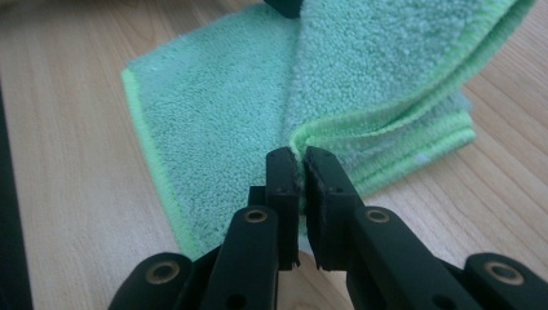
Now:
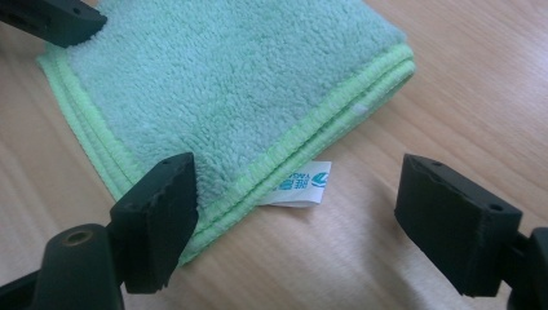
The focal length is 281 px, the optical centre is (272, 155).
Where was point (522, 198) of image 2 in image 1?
out of view
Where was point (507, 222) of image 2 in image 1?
on the gripper
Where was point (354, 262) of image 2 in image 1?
hidden
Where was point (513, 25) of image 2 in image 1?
out of view
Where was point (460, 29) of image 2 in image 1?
out of view
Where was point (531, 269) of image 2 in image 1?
on the gripper
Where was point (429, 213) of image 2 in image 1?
on the gripper
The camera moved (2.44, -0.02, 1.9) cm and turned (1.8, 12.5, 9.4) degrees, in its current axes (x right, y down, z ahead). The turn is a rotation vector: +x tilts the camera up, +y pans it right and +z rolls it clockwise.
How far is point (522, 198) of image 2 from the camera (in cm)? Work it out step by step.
Match in image 1: out of view, so can't triangulate
Depth ≈ 10.8 cm
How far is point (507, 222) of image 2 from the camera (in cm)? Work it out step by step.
Match in image 1: it moves with the camera, so can't triangulate
Depth ≈ 6.0 cm
